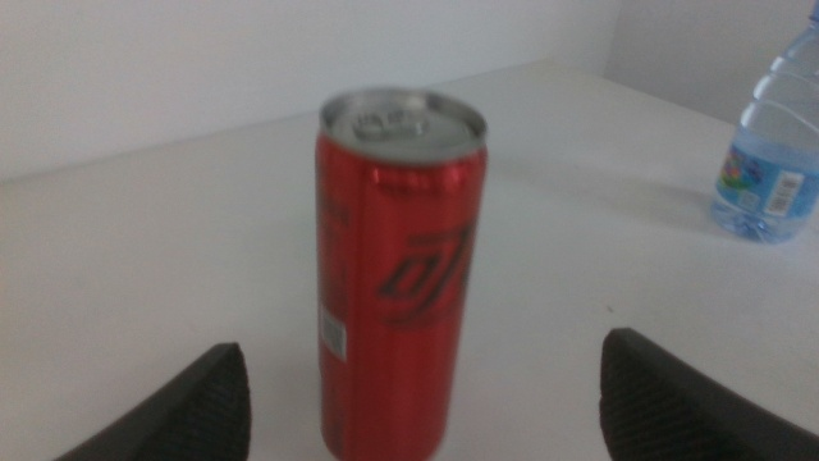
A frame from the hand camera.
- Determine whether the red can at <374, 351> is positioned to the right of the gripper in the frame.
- no
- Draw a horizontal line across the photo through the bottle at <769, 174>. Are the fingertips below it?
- Yes.
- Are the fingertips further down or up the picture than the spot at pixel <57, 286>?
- In the picture, the fingertips appear further down.
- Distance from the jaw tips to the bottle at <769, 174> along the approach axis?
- About 263 mm along the axis.
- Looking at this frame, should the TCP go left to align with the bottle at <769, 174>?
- no
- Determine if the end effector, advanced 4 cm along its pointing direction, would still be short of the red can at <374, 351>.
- yes
